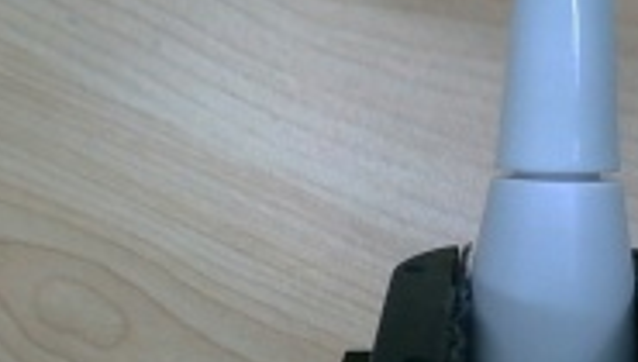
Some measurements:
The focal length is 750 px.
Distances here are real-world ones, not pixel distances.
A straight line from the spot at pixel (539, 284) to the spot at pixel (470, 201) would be 7.4 cm long.
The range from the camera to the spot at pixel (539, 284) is 8.5 cm.
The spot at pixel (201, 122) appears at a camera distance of 18.5 cm.
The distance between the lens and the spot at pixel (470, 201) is 15.8 cm.
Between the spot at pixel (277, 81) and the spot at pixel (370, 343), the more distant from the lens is the spot at pixel (277, 81).
